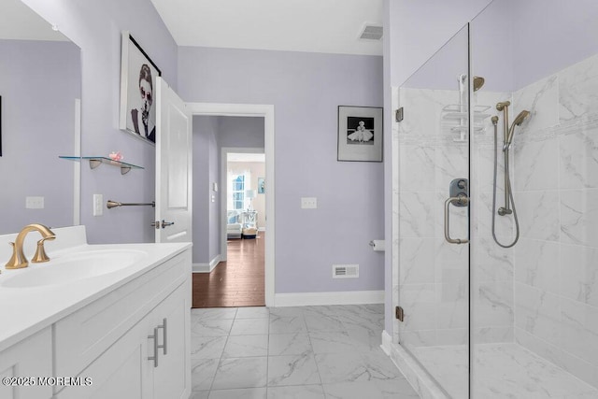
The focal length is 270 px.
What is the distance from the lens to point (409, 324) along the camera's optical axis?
5.92 feet

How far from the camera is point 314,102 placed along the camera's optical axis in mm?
2846

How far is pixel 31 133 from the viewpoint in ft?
3.56

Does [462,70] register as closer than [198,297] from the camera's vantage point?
Yes

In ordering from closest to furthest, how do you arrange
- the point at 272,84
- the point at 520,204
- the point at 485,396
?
the point at 485,396 < the point at 520,204 < the point at 272,84

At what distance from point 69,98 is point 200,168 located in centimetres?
280

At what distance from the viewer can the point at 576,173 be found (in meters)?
1.50

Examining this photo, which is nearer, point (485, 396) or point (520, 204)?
point (485, 396)

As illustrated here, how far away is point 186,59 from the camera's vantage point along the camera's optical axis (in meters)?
2.76

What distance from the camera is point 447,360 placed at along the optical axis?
1.46 metres

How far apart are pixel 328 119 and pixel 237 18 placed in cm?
122

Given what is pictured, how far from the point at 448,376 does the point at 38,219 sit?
6.80ft

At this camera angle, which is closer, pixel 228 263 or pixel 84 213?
pixel 84 213

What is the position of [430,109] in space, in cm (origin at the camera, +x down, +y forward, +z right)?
(-55, 168, 81)

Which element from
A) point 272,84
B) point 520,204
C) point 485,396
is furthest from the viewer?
point 272,84

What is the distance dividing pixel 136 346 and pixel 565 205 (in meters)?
2.21

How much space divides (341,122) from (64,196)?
7.74ft

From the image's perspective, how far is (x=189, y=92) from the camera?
2.75 metres

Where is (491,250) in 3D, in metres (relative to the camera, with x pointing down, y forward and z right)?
(0.32, 1.72, 1.21)

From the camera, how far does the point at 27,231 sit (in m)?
0.96

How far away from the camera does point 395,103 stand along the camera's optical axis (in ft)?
6.38

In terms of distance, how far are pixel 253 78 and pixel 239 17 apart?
0.55 metres

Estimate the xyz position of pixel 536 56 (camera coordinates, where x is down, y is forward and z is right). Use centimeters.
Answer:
(-90, 171, 150)
